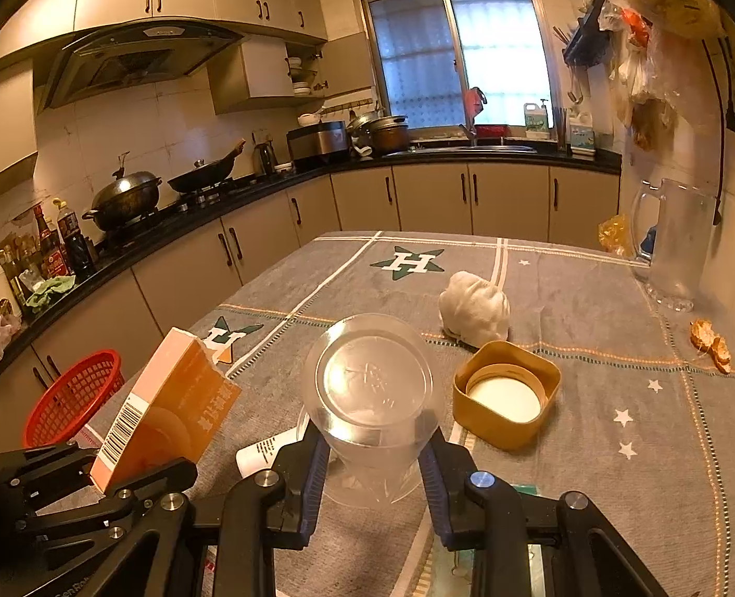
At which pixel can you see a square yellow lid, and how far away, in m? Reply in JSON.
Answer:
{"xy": [506, 394], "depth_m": 0.206}

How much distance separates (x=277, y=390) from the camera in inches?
9.81

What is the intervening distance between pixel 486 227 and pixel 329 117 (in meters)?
1.361

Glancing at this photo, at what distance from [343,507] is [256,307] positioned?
0.936 ft

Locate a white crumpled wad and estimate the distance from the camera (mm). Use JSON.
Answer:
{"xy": [475, 308], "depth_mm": 243}

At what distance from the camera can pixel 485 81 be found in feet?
5.046

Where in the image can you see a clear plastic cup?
(371,392)

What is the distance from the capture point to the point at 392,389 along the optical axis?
0.325 feet

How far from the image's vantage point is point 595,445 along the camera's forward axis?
15.3cm

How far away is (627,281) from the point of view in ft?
1.052

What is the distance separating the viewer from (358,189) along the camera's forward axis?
159.0cm

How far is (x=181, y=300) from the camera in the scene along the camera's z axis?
934 mm

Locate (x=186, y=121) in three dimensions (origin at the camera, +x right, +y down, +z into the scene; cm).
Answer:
(-94.5, -96.9, 129.8)

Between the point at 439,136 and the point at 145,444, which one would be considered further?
the point at 439,136

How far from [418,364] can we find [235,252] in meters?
1.164

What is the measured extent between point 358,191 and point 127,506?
164.1cm

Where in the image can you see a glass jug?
[673,246]

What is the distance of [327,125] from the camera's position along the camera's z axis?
1.510 metres

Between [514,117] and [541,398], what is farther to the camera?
[514,117]

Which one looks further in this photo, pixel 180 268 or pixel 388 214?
pixel 388 214

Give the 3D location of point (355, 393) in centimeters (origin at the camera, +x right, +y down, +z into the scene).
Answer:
(-0.4, 3.0, 9.8)
